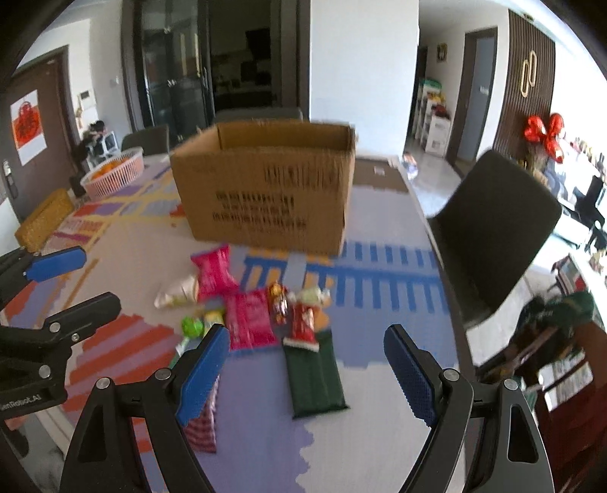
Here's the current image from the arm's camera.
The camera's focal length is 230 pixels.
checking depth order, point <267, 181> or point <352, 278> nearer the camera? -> Point <267, 181>
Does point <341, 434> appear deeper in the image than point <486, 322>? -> Nope
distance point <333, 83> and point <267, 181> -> 48.4 inches
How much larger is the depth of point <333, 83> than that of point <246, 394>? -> 33.3 inches
